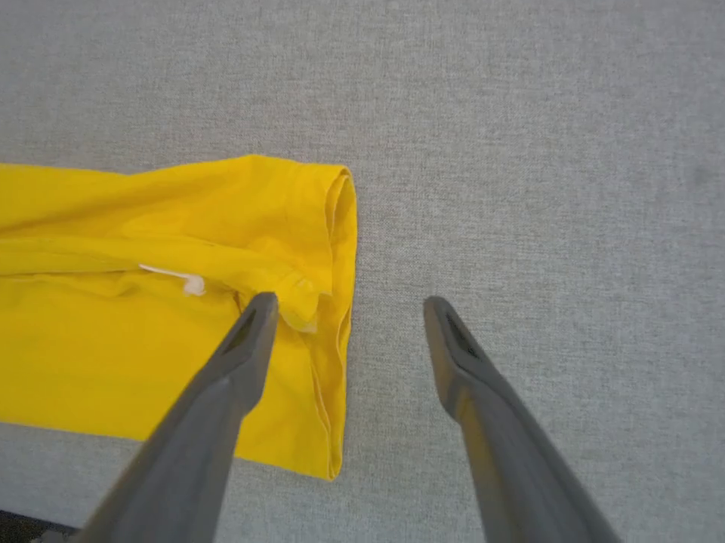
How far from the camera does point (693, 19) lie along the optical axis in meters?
0.18

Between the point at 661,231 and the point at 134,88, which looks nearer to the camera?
the point at 661,231

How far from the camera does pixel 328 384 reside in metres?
0.16

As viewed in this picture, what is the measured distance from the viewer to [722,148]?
171mm

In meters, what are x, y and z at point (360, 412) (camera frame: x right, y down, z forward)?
(-0.001, 0.062, 0.164)

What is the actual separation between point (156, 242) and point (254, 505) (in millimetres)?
127

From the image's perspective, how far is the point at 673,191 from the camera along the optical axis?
0.551ft

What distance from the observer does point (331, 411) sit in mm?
157

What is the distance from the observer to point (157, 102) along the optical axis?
185 mm

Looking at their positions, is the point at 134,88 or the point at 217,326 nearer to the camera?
the point at 217,326

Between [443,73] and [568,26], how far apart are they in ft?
0.21

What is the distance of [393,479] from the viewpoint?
0.529ft

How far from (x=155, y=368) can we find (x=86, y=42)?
189 millimetres

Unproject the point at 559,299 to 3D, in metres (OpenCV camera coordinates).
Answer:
(0.084, 0.012, 0.164)

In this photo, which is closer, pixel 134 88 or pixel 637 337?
pixel 637 337

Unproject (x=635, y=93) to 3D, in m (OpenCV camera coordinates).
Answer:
(0.125, -0.082, 0.175)

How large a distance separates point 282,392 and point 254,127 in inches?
4.98

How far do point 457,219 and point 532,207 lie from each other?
0.03 metres

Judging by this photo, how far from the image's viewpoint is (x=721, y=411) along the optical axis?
0.518ft

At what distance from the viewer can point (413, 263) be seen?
16.8 centimetres
